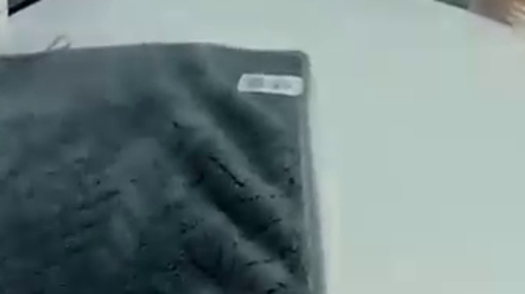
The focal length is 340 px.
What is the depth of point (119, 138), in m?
0.20
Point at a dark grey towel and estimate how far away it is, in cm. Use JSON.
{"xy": [94, 212], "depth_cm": 15.2}
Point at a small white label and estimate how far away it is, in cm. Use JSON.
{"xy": [252, 84], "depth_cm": 26.7}
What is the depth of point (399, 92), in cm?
29.7
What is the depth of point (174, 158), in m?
0.19
